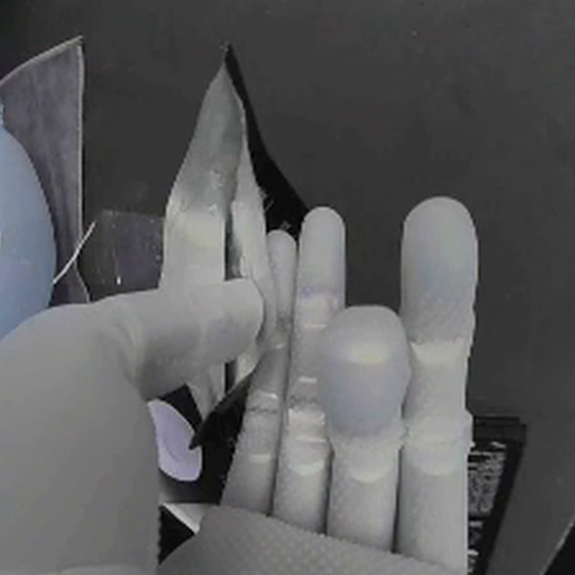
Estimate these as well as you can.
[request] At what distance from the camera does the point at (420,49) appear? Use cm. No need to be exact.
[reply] Around 21 centimeters.
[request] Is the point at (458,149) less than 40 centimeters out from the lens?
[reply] Yes.
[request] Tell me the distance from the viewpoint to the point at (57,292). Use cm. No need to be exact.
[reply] Around 35 centimeters.
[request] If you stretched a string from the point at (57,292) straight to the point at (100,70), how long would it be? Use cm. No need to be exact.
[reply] Around 21 centimeters.
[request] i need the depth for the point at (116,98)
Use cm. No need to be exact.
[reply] Around 28 centimeters.
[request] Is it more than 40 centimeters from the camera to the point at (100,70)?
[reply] No.
